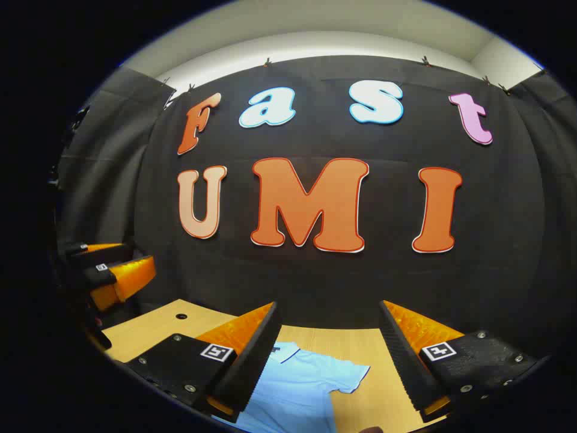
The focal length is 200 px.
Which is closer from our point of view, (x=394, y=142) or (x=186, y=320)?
(x=394, y=142)

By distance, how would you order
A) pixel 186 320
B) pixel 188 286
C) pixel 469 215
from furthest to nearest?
pixel 188 286
pixel 186 320
pixel 469 215

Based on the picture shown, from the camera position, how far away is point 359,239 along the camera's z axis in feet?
1.700

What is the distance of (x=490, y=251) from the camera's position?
1.196 feet

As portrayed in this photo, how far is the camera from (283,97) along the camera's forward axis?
1.943 feet

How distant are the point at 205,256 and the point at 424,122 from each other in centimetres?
95.0

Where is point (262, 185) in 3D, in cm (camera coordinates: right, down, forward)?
(-8.1, -10.8, 59.1)

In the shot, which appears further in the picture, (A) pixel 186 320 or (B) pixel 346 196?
(A) pixel 186 320

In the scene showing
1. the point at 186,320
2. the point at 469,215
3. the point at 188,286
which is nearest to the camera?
the point at 469,215

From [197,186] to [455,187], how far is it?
0.895 metres

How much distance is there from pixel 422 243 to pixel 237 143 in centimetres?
72.2

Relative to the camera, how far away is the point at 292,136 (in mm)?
575

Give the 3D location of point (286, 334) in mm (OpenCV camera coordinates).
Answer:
(-28, 463, 560)

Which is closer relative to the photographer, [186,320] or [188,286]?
[186,320]

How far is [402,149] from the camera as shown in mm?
478

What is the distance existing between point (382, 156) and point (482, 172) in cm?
39.0

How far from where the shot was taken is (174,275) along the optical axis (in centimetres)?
70.8

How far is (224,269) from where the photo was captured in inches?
26.03

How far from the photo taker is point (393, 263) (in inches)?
19.63

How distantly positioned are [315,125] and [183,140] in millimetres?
594

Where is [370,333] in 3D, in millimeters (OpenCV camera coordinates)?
(264, 470, 517)

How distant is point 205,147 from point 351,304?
2.754ft

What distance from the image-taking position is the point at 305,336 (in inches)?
21.44
